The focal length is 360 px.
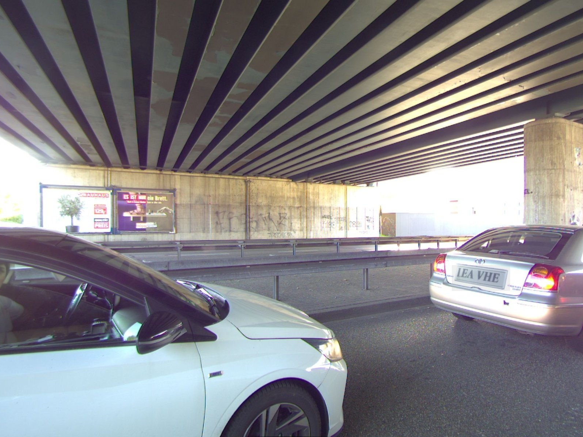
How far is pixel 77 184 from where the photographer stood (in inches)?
856

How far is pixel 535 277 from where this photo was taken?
4.03m

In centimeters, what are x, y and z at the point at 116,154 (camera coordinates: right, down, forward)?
(-1155, -407, 2357)

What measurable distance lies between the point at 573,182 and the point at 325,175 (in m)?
20.8

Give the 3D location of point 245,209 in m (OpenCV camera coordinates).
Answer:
(-3.55, -0.65, 27.52)

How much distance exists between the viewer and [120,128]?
14611 millimetres

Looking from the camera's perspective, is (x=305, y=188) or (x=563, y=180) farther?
(x=305, y=188)

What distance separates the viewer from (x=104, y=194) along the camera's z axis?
22.5 m

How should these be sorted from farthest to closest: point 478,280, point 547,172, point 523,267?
point 547,172 > point 478,280 > point 523,267

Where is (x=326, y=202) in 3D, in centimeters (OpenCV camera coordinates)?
(309, -134, 3154)

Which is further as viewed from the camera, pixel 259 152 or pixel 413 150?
pixel 259 152

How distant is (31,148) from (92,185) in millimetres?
3916

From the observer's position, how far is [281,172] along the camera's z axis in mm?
29456

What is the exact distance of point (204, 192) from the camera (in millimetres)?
25903

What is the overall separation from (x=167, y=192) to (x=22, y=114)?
11936mm

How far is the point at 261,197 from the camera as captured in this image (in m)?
28.2

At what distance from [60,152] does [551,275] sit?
25212 millimetres

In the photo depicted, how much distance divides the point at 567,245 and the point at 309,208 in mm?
26240

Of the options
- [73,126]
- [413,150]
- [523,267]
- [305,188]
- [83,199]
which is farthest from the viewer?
[305,188]

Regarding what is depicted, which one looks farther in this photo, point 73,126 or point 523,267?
point 73,126

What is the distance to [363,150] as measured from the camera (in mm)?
23402

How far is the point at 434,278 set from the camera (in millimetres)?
4933

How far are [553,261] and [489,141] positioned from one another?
652 inches
